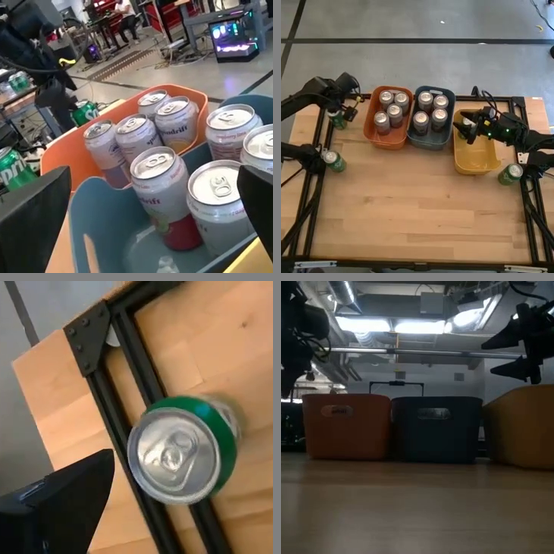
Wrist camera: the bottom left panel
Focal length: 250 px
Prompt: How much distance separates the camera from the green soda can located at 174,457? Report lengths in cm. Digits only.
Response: 13.6

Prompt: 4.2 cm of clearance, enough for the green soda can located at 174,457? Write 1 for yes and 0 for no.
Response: 0

